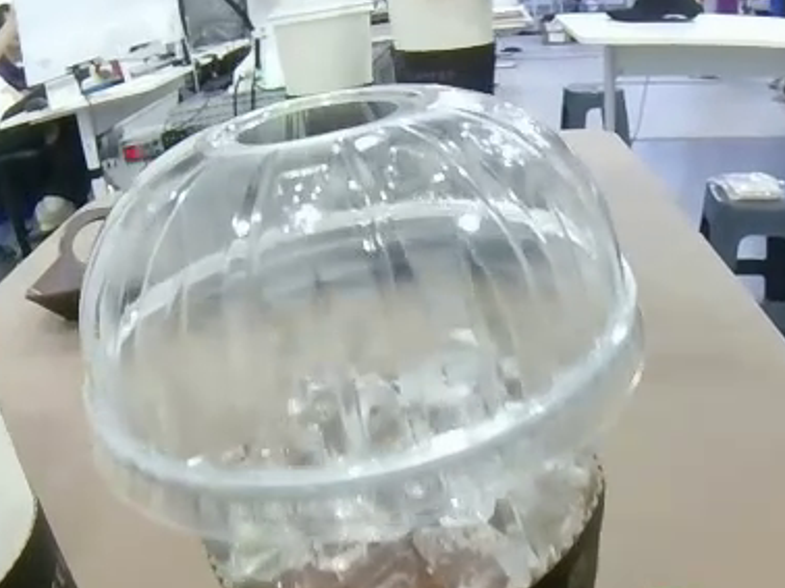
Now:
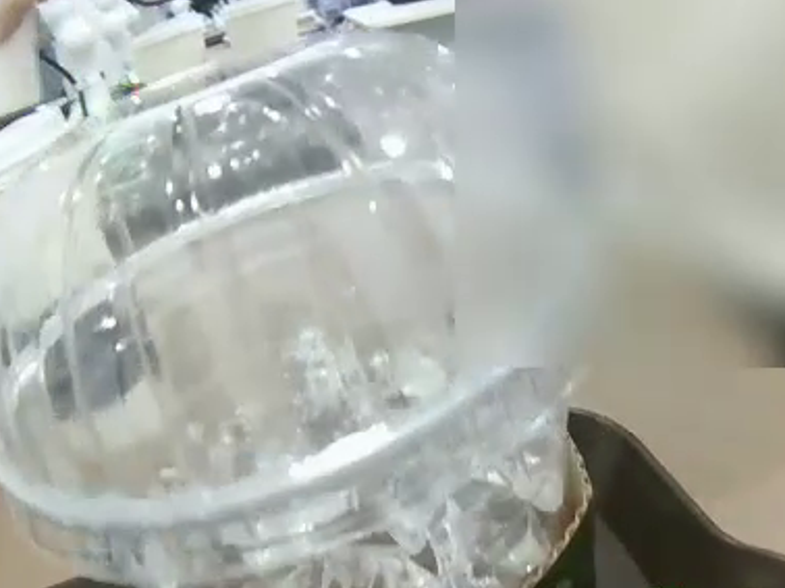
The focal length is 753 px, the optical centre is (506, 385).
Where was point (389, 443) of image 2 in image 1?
moved
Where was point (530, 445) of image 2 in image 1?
moved
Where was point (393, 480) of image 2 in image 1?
moved
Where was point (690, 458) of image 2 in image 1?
out of view
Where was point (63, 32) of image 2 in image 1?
out of view
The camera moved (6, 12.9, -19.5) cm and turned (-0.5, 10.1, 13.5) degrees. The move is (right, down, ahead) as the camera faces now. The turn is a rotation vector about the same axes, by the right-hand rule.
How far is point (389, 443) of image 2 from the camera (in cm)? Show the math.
In image 1: it moved, so can't triangulate
Depth ~ 8.1 cm
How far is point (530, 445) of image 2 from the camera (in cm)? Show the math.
In image 1: it moved, so can't triangulate
Depth ~ 9.1 cm
